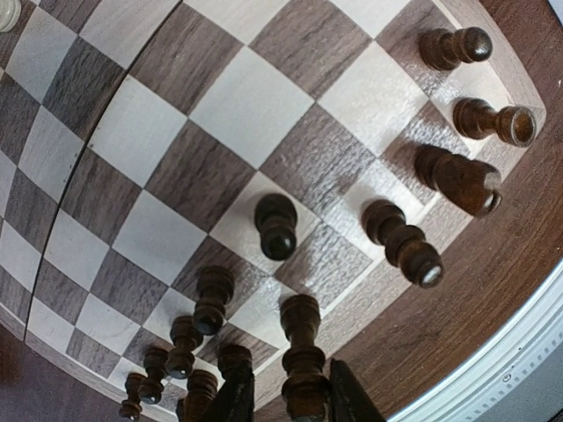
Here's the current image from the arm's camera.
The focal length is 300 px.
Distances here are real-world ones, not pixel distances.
Say how far point (339, 406) is from point (383, 226). Answer in a sentence. My estimate is 59mm.
Tell me if point (355, 13) is beyond 40mm from the camera. Return a boolean. True
What's the z-distance of point (383, 226) from the camera? Tell me briefly. Roughly 98mm from the viewpoint.
What distance is point (339, 406) from the camera at? Tell me briefly. Maybe 70mm.
Camera distance of point (323, 269)? Tell me briefly. Roughly 117mm from the viewpoint.
I'm checking: point (143, 407) further than 81mm from the camera? Return a boolean. True
How far does the camera sit from point (205, 101)? Tell me briefly. Roughly 90mm from the viewpoint.
